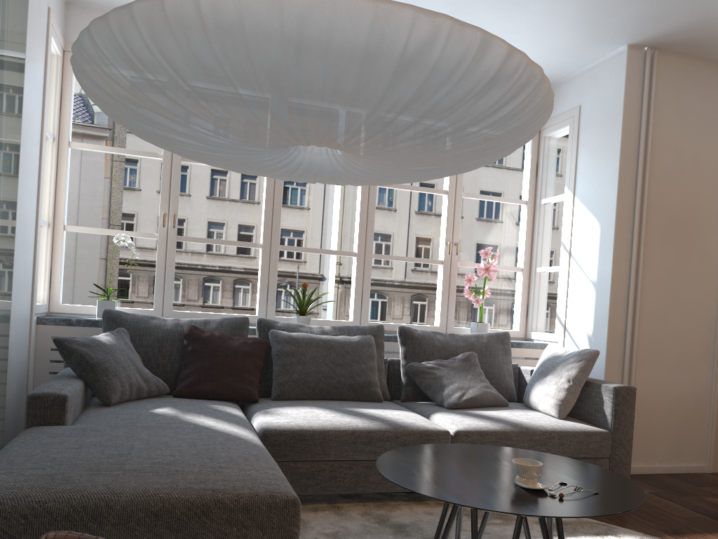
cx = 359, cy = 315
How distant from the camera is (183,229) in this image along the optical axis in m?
58.2

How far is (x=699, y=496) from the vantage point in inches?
144

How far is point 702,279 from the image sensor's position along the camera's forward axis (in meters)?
4.24

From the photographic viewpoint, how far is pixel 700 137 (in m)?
4.20

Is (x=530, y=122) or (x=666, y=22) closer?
(x=530, y=122)

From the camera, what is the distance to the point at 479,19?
3791 millimetres

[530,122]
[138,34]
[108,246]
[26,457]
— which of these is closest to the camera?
[138,34]

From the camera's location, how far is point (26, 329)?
336 cm

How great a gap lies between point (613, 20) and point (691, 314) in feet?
6.49

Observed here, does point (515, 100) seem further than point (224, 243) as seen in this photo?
No

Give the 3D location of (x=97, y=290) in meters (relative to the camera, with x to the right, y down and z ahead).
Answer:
(-23.92, -2.38, 56.78)

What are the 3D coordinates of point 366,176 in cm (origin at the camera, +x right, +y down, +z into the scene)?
(3, -49, 219)

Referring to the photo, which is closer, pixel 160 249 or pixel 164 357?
pixel 164 357

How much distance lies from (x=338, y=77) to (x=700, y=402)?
389cm

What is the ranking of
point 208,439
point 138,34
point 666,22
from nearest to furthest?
point 138,34
point 208,439
point 666,22

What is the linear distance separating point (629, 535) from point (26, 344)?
3.23 m

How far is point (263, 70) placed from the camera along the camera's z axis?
142 cm

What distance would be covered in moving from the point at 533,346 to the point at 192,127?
3432 millimetres

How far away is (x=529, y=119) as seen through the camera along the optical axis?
5.79 feet

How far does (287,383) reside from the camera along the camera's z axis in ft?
11.4

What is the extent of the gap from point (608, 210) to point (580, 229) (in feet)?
0.96

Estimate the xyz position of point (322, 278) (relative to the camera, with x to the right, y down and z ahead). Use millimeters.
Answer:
(-3353, -3451, 57580)

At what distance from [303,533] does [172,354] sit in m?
1.35
